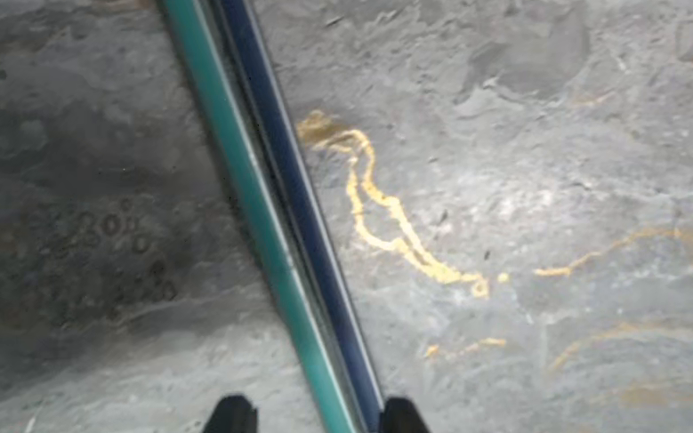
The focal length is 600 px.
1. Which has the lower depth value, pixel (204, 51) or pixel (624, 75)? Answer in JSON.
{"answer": "pixel (204, 51)"}
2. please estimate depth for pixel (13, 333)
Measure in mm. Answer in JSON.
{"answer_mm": 129}
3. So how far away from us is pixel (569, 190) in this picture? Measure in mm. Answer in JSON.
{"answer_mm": 151}
